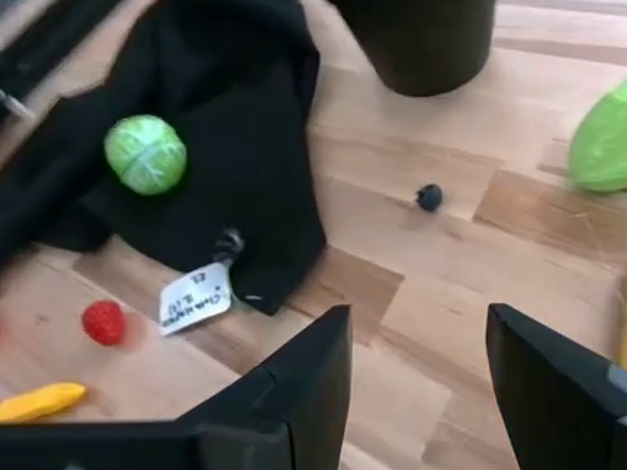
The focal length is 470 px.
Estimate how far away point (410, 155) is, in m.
0.30
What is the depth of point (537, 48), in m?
0.31
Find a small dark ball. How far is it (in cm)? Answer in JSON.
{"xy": [431, 192], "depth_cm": 26.8}
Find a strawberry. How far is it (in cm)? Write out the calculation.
Pixel: (102, 316)
Opposite edges: (99, 302), (108, 345)
Size in pixels = √((108 − 99)² + (345 − 302)²) = 44 px
Real size ≈ 2.7 cm
Distance from the camera = focal length × real size / size in pixels = 470 × 2.7 / 44 = 28.8 cm
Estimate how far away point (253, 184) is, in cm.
30.8
